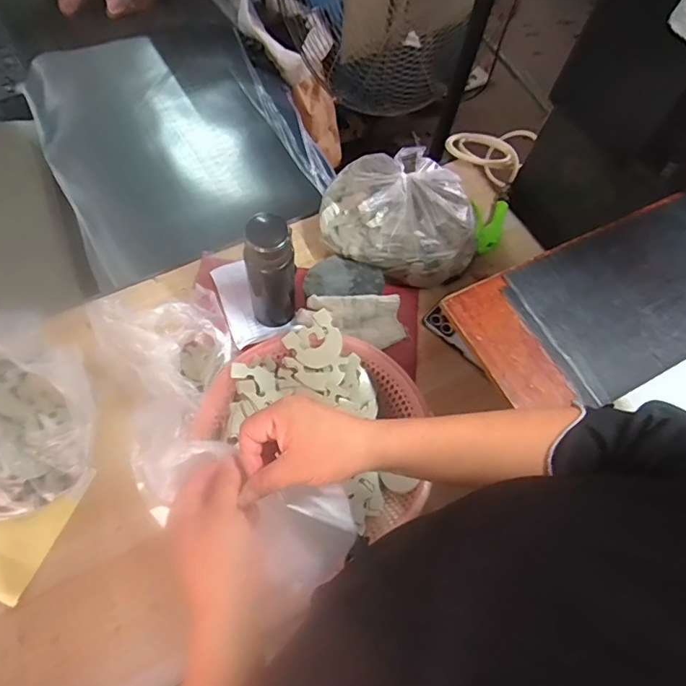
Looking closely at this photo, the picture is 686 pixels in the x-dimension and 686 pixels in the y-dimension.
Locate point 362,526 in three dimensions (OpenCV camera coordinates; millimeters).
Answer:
(26, 257, 700)

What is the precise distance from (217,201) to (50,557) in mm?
875

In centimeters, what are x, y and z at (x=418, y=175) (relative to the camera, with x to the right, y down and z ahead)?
(12.8, -28.7, 86.9)

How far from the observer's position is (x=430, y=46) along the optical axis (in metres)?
1.336

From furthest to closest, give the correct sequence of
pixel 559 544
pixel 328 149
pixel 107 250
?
pixel 328 149, pixel 107 250, pixel 559 544

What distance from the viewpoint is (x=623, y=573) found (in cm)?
24.8

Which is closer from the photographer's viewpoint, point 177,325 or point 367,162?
point 177,325

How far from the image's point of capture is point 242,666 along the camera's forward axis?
13.30 inches

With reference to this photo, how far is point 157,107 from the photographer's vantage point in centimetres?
143.1

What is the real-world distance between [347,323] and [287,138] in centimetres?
76.6

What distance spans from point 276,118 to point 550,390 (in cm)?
115.3

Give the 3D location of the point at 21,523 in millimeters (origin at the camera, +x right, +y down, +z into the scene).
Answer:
(-470, 263, 709)

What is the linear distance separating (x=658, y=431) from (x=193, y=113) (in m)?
1.392

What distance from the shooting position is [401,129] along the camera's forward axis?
2201 mm

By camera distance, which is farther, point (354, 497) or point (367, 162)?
point (367, 162)

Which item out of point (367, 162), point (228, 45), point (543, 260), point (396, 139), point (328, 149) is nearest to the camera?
point (543, 260)

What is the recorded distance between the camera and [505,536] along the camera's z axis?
31.8cm

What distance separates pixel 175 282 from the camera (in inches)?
35.67

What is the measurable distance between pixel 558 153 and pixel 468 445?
75.7 cm

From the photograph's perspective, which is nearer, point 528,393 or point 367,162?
point 528,393

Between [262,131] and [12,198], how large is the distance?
0.941m

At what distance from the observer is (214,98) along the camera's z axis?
1.412 m

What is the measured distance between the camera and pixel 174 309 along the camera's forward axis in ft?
2.429
